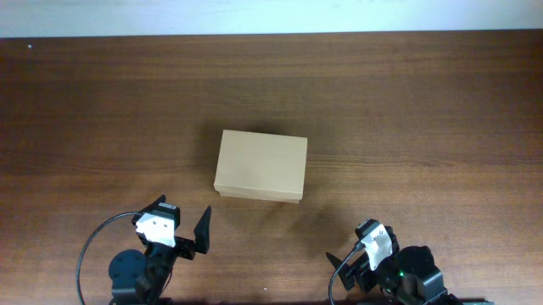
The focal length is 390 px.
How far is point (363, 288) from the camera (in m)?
0.721
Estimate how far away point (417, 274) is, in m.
0.593
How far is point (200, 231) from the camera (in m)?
0.697
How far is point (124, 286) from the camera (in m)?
0.570
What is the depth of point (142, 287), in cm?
60.4
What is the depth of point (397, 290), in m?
0.672
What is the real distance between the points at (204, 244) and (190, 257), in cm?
4.3
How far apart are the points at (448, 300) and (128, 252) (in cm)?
52.2
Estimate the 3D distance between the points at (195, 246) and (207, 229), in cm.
4.0
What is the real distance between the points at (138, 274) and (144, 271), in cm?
1.0
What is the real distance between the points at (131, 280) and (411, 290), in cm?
43.9
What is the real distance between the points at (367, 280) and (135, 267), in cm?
41.2
